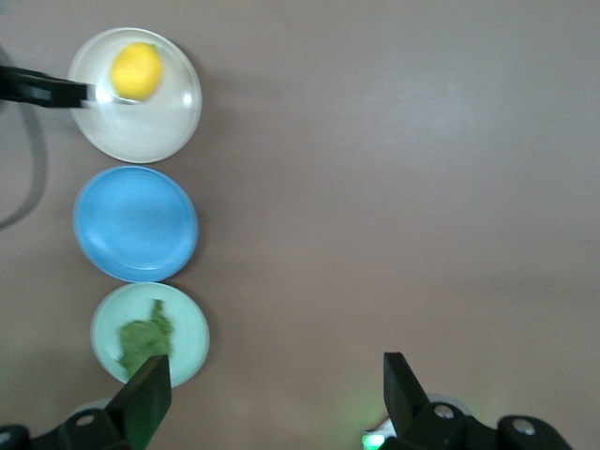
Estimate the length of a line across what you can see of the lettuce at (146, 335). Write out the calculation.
Physical span: about 9.9 cm
Edges: (120, 350), (170, 322)
Apparent span = sqrt((170 - 120)^2 + (350 - 322)^2) = 57 px
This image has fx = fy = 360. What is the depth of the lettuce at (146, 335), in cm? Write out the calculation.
Depth = focal length * physical span / apparent span = 360 * 9.9 / 57 = 62.5 cm
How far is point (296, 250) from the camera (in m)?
0.627
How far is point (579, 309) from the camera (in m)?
0.653
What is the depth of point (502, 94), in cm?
57.9
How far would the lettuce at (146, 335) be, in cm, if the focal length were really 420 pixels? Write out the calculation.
Depth = focal length * physical span / apparent span = 420 * 9.9 / 57 = 72.9 cm
